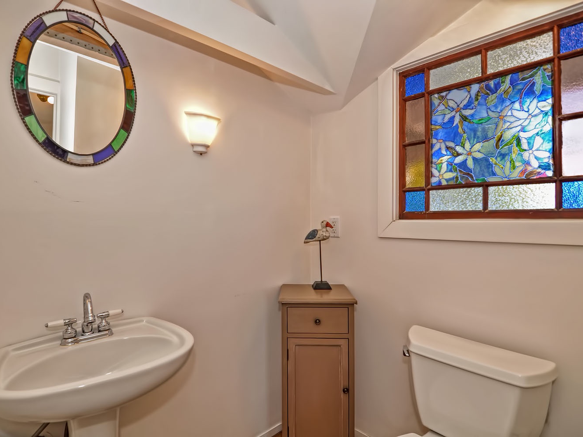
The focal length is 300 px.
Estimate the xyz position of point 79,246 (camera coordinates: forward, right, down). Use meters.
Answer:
(1.18, -0.85, 0.11)

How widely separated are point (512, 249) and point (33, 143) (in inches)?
77.3

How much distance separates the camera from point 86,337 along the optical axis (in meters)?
1.10

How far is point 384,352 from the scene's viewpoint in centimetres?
173

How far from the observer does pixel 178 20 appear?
4.03 ft

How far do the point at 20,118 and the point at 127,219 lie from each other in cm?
51

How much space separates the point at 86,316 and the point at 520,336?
1758mm

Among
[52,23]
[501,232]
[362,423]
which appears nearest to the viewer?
[52,23]

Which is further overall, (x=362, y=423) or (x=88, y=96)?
(x=362, y=423)

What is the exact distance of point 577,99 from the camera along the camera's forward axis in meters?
1.23

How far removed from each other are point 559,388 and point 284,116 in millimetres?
1875

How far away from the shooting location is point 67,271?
3.79 ft

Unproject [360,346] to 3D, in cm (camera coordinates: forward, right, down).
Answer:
(184, 41, 78)

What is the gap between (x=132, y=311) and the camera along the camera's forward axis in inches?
51.9

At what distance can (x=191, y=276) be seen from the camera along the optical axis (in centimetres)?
151

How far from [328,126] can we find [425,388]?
1.56 meters

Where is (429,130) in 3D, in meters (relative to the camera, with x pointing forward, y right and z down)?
(1.62, 0.72, -0.47)

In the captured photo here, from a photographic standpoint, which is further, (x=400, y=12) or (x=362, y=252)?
(x=362, y=252)

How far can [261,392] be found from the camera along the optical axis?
182 centimetres

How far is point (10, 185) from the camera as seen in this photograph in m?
1.04

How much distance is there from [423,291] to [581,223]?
2.25 ft

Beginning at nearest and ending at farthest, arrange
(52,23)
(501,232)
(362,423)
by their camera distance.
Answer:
(52,23) < (501,232) < (362,423)

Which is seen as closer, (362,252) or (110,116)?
(110,116)
